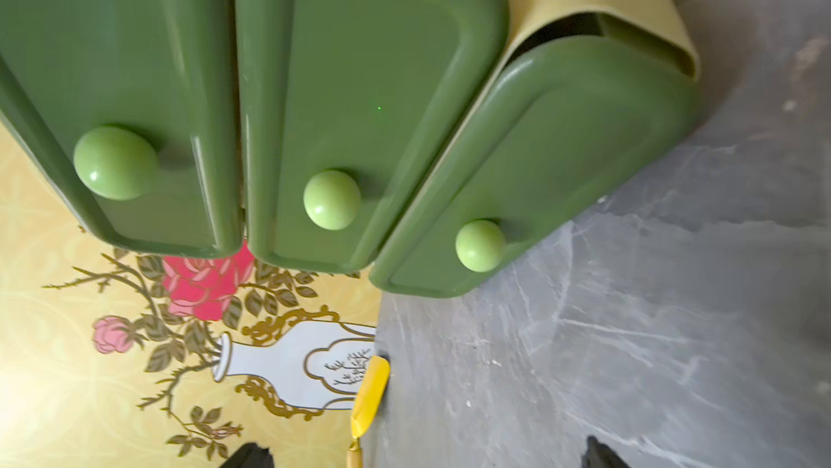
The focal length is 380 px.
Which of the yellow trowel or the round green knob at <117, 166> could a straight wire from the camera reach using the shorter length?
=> The round green knob
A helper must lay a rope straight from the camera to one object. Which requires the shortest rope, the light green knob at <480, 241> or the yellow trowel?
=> The light green knob
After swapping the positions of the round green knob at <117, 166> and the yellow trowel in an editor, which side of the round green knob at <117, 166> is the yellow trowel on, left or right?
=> Left
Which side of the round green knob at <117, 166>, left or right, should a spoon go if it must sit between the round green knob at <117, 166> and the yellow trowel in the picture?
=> Right
